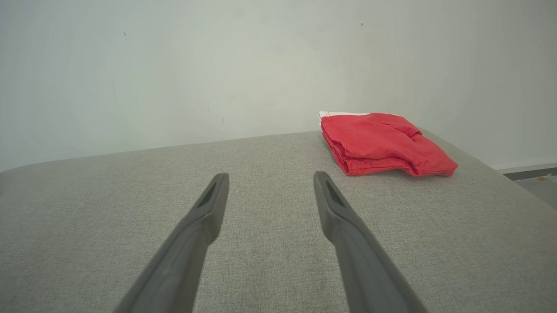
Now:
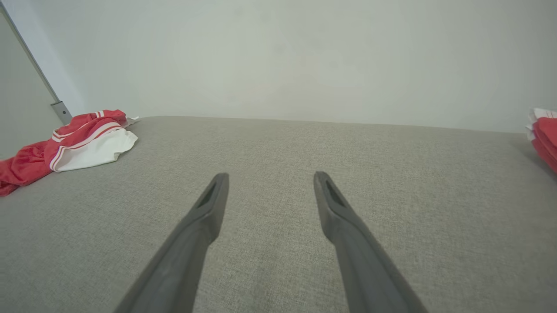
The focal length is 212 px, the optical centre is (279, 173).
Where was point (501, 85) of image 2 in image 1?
[322, 97]
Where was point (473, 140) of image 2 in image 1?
[295, 138]
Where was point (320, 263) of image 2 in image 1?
[162, 245]
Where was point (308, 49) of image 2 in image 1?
[175, 83]
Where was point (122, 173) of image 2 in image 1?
out of view
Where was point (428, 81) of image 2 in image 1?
[275, 100]
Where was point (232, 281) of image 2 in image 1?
[89, 280]
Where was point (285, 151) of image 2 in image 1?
[151, 172]
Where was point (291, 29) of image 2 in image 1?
[155, 67]
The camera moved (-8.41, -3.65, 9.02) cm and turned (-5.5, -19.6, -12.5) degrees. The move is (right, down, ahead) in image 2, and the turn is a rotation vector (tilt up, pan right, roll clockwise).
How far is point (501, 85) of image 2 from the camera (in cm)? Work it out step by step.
In image 1: (322, 97)
Lens distortion: too large to triangulate
Depth by eye ≈ 38.7 cm
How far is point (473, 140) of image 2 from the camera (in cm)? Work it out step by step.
In image 1: (295, 138)
Lens distortion: too large to triangulate
Depth by eye ≈ 28.8 cm
